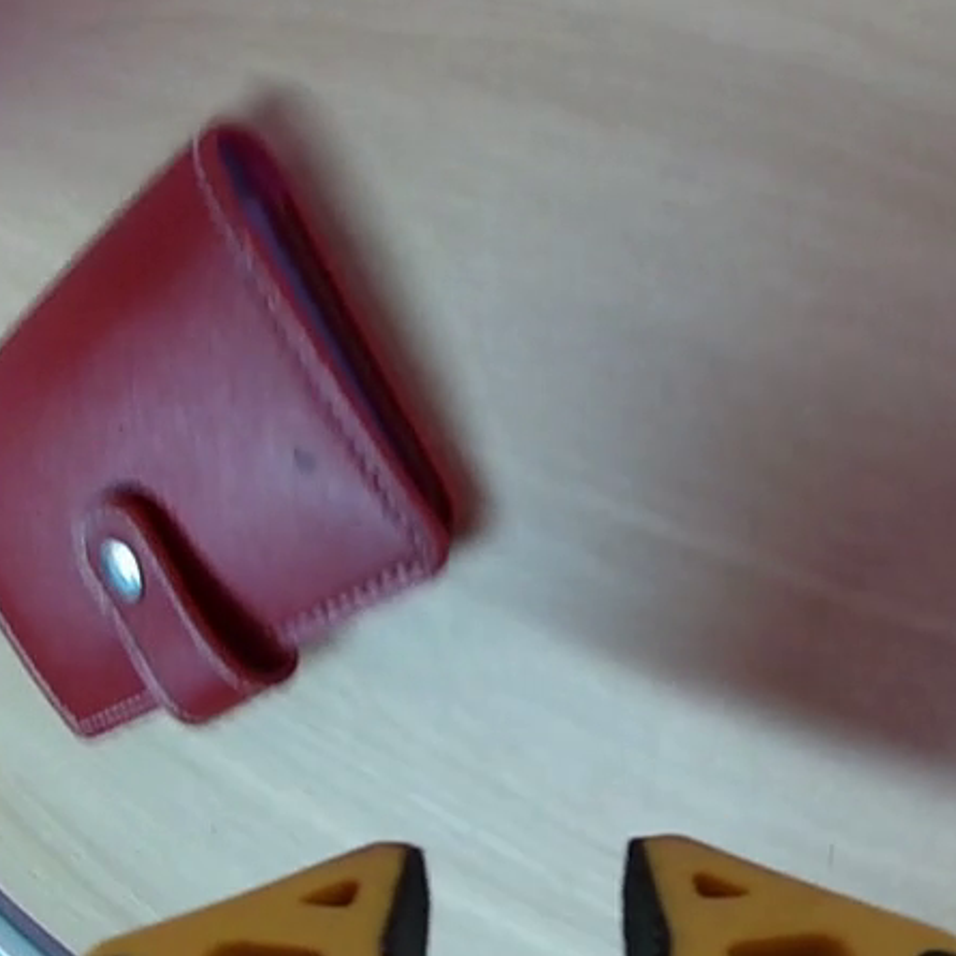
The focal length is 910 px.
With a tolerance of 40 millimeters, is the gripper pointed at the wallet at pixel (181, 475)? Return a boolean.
False
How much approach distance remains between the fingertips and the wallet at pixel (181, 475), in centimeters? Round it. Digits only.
6
